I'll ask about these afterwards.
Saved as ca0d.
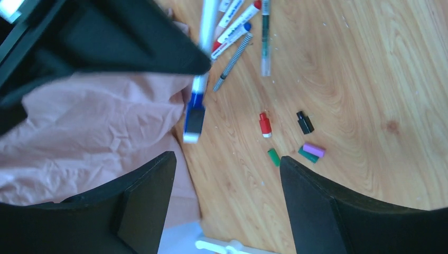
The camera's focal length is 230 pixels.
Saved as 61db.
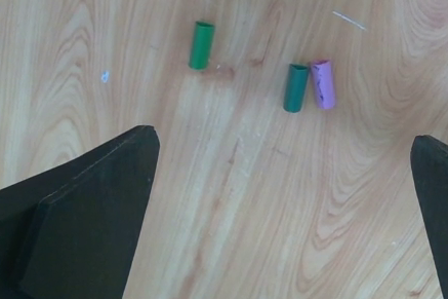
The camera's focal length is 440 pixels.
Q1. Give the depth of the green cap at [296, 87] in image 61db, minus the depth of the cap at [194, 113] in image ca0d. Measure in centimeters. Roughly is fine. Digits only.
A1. 12

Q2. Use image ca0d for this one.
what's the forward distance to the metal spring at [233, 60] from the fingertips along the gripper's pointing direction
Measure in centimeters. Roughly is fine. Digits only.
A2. 24

